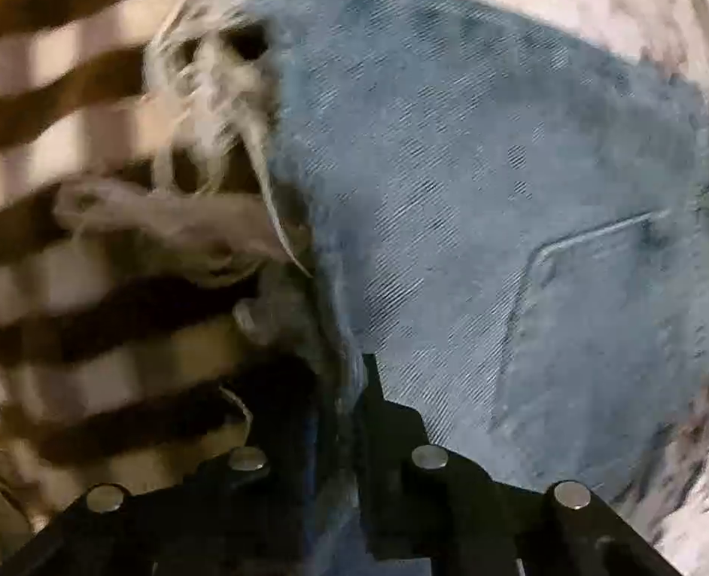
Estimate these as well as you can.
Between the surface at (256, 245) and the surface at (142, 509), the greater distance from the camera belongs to the surface at (256, 245).
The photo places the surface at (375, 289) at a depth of 13.4 cm.
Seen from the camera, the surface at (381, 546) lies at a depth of 7.3 cm.
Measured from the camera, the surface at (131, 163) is 10.2 cm away.
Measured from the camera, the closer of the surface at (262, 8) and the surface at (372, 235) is the surface at (262, 8).
